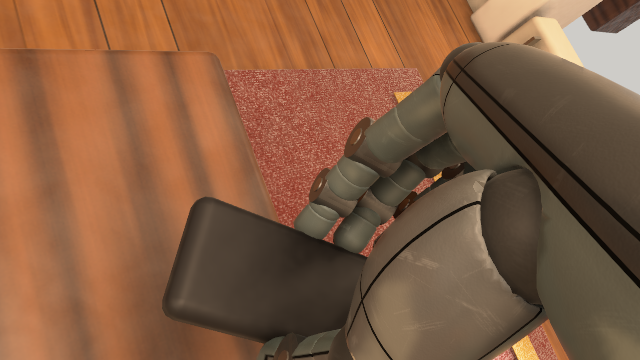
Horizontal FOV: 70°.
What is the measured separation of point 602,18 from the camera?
2.20 metres

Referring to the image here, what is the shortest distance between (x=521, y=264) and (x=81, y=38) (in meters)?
0.91

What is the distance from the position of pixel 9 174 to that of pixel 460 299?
0.877ft

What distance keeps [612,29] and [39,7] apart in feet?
8.32

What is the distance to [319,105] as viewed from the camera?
103.7cm

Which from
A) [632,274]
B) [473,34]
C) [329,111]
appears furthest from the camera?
[473,34]

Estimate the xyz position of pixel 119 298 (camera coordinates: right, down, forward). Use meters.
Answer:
(-0.115, 0.068, 0.263)

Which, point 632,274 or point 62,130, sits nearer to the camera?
point 632,274

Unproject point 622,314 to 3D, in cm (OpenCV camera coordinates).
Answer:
(4.0, 1.8, 6.0)

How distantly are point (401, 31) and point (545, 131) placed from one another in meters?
1.37

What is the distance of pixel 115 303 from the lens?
0.26 metres

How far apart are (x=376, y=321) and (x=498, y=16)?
1659 millimetres

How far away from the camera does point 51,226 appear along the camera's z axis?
260mm

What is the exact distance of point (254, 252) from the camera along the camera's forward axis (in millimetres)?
185

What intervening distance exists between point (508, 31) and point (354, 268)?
1.55 meters

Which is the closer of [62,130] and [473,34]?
[62,130]

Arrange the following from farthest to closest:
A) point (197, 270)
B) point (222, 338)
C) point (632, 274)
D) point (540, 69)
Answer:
point (222, 338)
point (197, 270)
point (540, 69)
point (632, 274)

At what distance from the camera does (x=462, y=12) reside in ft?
5.33

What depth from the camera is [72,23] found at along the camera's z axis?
0.82 metres

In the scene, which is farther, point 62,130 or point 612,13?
point 612,13

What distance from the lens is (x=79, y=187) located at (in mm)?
276

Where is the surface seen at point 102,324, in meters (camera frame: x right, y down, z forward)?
(-0.120, 0.080, 0.253)

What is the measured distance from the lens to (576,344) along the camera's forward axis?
6.8cm
